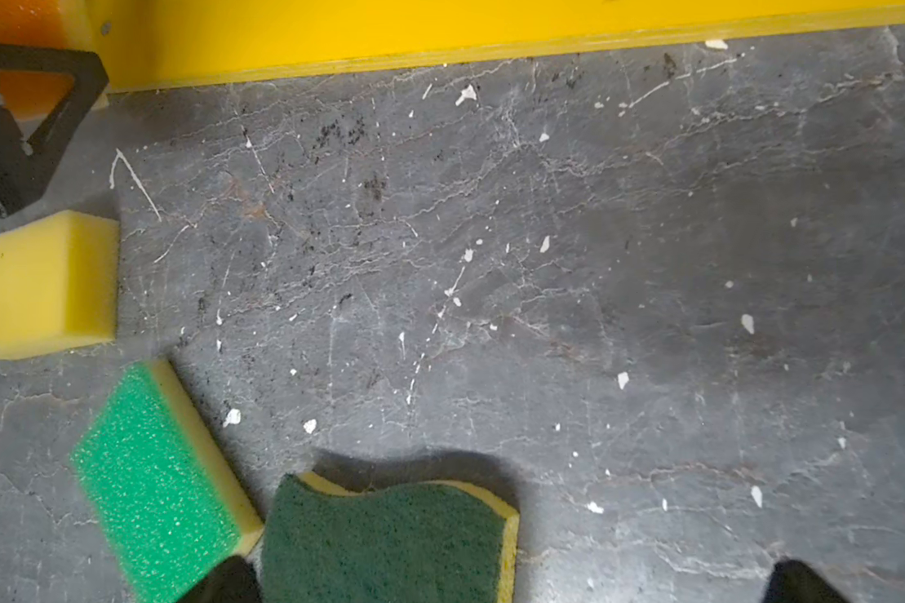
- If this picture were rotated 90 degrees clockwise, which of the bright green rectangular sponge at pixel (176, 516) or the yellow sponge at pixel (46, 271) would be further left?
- The bright green rectangular sponge
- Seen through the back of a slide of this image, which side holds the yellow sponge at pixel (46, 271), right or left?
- Right
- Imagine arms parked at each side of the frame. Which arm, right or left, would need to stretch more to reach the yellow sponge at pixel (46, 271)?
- Right
